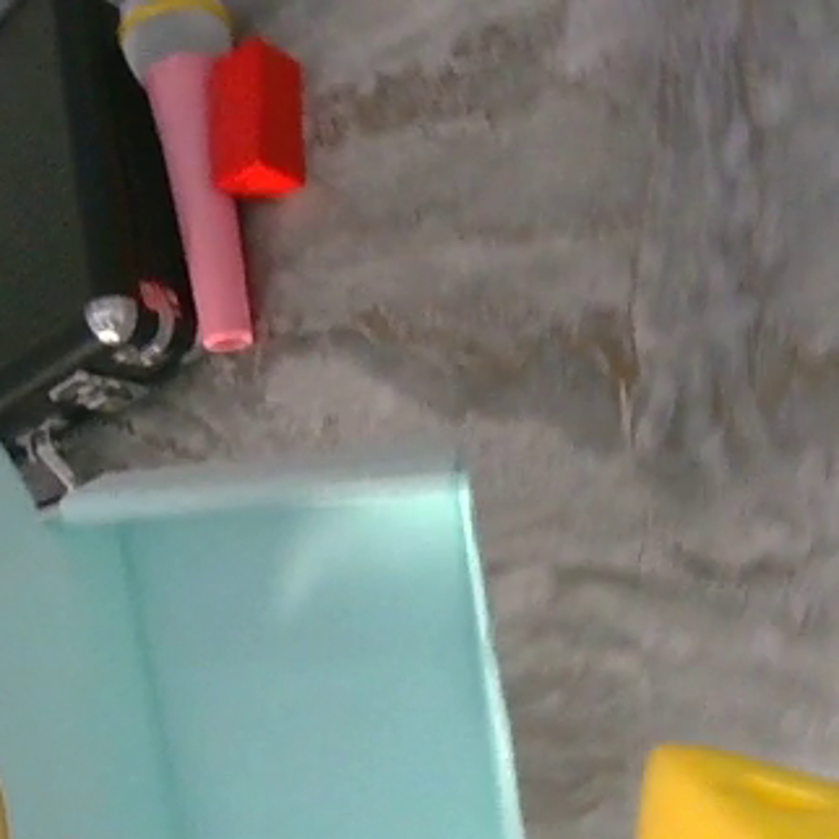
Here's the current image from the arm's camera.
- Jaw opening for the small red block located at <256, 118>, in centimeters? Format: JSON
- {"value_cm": 4.0}
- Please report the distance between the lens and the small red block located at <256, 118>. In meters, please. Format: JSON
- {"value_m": 0.427}
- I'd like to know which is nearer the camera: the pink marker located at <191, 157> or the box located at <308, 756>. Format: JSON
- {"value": "box"}
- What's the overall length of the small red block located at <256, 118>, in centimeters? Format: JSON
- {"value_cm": 6.8}
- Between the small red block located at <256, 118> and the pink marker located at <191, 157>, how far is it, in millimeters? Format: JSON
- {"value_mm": 39}
